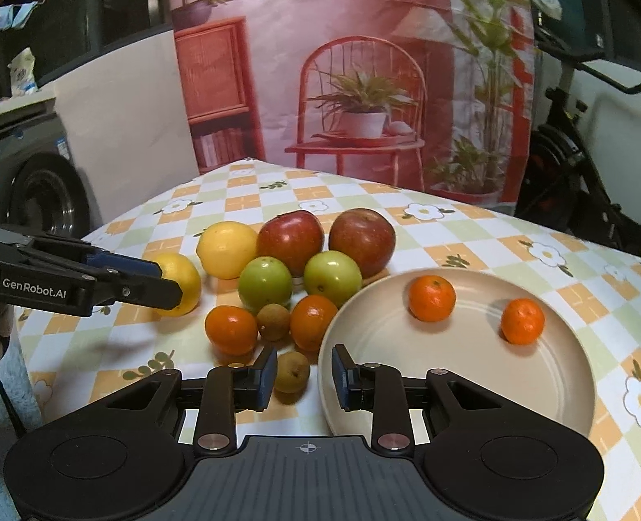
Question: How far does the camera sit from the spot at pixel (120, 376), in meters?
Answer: 0.196 m

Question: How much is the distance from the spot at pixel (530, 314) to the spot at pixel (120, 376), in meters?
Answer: 0.324 m

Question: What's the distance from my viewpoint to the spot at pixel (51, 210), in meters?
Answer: 0.889 m

